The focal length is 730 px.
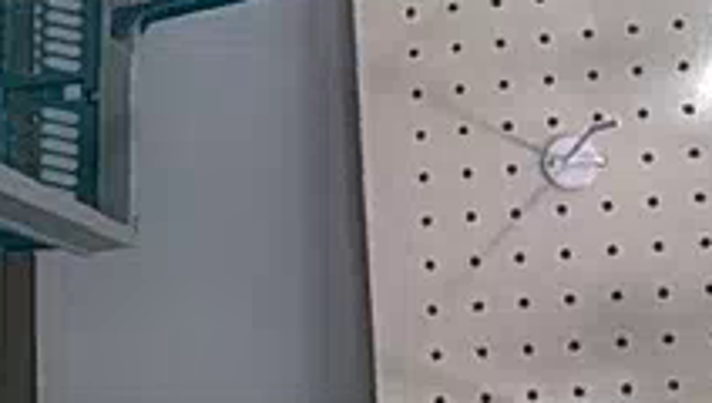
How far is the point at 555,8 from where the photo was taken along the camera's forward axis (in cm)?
49.1

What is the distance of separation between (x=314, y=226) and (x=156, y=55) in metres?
0.183

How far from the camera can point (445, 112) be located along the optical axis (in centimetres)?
48.8

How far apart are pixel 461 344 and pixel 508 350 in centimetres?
3.0

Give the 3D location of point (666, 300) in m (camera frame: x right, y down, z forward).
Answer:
(0.194, 0.062, 0.442)

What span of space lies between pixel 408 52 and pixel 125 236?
234 millimetres

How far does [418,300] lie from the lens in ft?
1.524

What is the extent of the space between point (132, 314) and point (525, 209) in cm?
29.2

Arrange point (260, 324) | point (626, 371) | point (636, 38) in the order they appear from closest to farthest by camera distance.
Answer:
point (626, 371) < point (636, 38) < point (260, 324)

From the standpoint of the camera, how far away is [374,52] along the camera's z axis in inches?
19.88

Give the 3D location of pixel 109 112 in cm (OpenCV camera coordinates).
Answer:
(-13.1, -4.7, 39.6)

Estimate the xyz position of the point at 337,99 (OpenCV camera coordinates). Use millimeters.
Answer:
(-13, -74, 539)

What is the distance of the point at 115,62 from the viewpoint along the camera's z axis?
40.4 centimetres

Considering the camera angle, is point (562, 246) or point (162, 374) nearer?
point (562, 246)

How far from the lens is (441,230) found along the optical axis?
0.472 m

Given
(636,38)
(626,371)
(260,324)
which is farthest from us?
(260,324)

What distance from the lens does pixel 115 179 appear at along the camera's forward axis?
38.5 cm

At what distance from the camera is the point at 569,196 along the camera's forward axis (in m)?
0.463

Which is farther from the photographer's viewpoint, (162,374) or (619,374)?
(162,374)

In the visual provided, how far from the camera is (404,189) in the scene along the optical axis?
0.481 meters

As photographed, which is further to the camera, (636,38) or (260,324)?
(260,324)

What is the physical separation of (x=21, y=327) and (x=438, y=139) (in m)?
0.330

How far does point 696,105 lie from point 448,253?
186 millimetres
